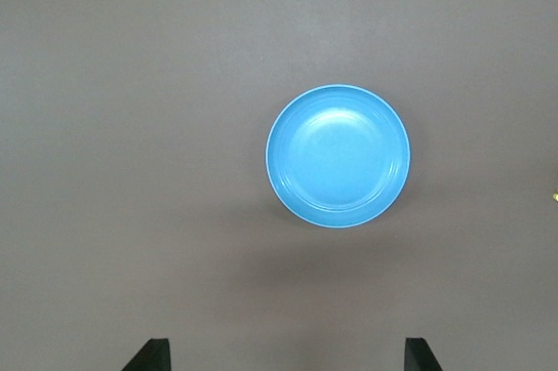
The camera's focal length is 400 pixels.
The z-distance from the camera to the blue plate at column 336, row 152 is 0.562 m.
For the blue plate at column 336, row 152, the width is 0.197 m.
